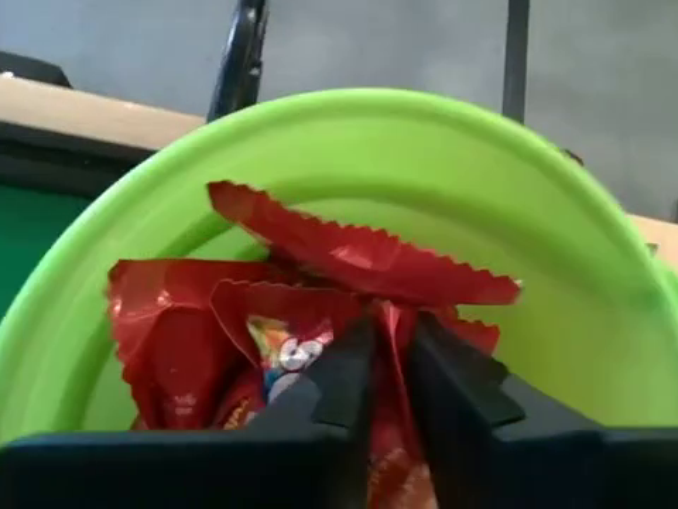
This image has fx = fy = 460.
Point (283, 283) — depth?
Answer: 0.102 m.
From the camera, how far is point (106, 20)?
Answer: 1.057 m.
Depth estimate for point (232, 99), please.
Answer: 0.163 m.
